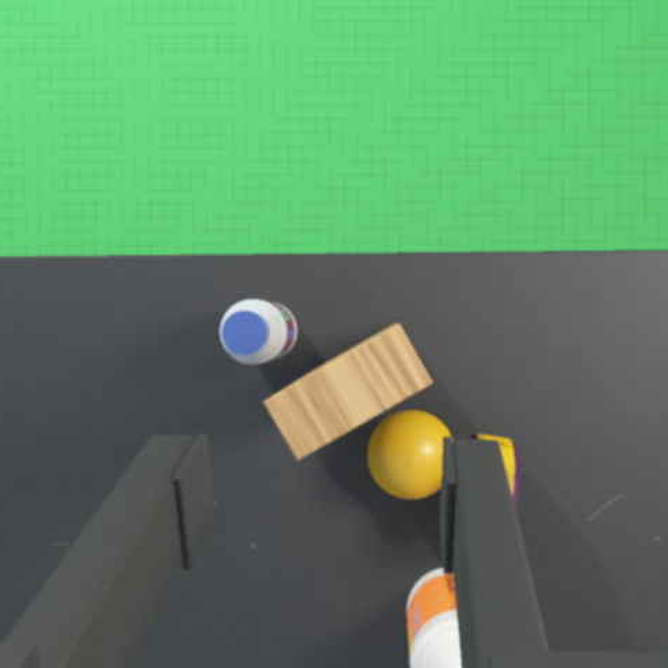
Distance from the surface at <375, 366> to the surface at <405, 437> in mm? 179
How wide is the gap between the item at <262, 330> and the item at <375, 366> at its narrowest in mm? 25
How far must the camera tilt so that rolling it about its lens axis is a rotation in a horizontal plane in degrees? 5
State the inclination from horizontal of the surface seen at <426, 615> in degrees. 90
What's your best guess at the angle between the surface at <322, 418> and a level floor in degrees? 0
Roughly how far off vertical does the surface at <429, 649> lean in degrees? 36
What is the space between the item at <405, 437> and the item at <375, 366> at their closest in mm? 26
